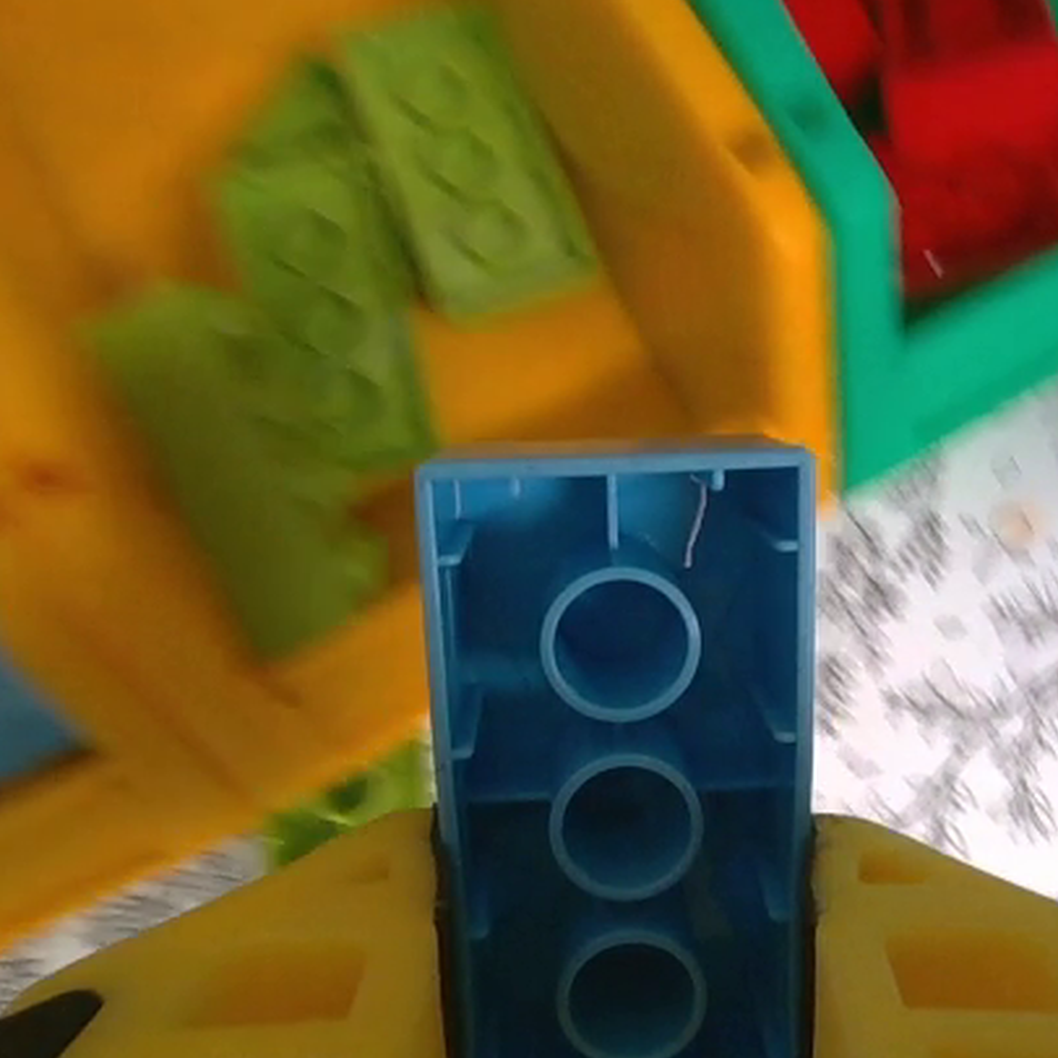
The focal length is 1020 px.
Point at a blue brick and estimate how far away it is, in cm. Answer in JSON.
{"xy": [616, 603], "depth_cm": 8.8}
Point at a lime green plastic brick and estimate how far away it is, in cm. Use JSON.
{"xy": [472, 173], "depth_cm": 20.7}
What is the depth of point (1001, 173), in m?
0.218
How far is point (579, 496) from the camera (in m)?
0.086
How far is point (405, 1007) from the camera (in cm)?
6.1
